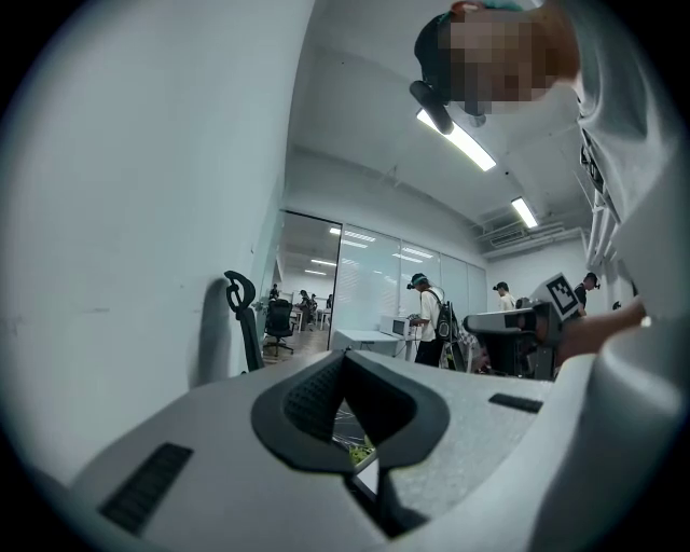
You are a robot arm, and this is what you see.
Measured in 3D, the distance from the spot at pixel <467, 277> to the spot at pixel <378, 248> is 8.3 feet.
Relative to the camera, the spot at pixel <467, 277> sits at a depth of 11.0 feet.
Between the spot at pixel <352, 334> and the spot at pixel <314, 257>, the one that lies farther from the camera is the spot at pixel <314, 257>.
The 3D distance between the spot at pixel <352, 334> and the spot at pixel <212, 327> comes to 5.2 feet.
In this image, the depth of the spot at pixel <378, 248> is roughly 8.6 feet.
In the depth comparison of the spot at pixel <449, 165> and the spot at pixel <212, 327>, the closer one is the spot at pixel <212, 327>.
